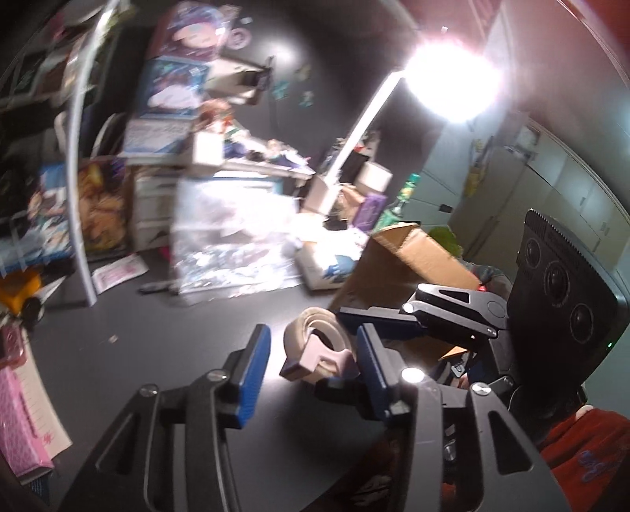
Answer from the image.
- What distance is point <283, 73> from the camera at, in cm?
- Roughly 41.1 cm.
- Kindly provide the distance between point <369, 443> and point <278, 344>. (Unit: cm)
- Roughly 17.8 cm in a straight line.
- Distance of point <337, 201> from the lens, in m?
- Roughly 0.656 m.
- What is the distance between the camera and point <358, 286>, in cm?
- The depth is 27.7 cm.
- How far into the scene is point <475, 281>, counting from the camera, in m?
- That's 0.339 m.
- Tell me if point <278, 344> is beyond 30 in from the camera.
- No.
